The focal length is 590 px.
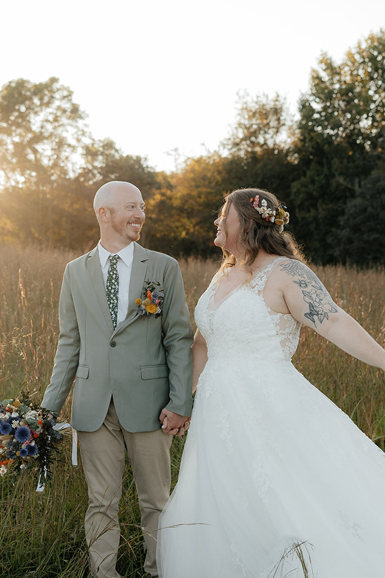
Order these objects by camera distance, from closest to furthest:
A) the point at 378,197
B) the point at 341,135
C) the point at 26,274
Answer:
1. the point at 26,274
2. the point at 378,197
3. the point at 341,135

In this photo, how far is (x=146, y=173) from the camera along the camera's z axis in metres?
26.9

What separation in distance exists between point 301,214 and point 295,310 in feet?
74.3

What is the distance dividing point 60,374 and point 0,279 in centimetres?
420

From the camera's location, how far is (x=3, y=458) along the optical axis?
2818mm

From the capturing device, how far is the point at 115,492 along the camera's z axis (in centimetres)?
300

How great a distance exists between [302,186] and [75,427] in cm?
2309

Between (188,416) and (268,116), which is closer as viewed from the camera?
(188,416)

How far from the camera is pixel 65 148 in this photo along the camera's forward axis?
32253 mm

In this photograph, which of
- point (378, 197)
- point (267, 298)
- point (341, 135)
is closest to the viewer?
point (267, 298)

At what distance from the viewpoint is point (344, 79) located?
30.0m

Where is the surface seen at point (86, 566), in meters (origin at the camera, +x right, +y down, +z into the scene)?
(-0.56, 1.47, 3.10)

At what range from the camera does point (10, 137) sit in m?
31.8

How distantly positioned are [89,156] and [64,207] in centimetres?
434

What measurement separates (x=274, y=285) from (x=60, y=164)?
30159mm

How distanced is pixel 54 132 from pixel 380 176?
18354 millimetres

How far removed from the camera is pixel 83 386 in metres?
2.99

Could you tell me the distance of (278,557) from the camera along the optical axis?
8.41ft

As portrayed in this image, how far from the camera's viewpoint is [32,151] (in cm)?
3194

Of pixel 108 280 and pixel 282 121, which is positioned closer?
pixel 108 280

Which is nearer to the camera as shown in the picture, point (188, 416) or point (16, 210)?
point (188, 416)

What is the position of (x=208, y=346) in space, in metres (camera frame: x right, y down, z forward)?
(0.08, 0.30, 3.11)

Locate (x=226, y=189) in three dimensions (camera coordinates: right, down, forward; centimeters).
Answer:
(147, -432, 2605)
